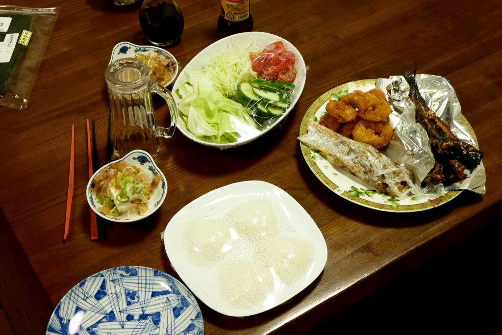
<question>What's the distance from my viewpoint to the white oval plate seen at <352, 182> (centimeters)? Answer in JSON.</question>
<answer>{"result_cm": 89.1}</answer>
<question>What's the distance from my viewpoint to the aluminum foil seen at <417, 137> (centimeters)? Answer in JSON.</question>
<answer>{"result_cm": 90.1}</answer>
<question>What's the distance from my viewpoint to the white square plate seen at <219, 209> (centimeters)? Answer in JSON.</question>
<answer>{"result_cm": 85.0}</answer>
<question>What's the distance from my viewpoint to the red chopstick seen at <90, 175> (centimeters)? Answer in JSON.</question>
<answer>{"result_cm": 90.4}</answer>
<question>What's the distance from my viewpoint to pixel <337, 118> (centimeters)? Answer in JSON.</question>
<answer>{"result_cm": 92.7}</answer>
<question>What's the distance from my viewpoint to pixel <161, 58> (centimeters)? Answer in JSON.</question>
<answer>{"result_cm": 103.1}</answer>
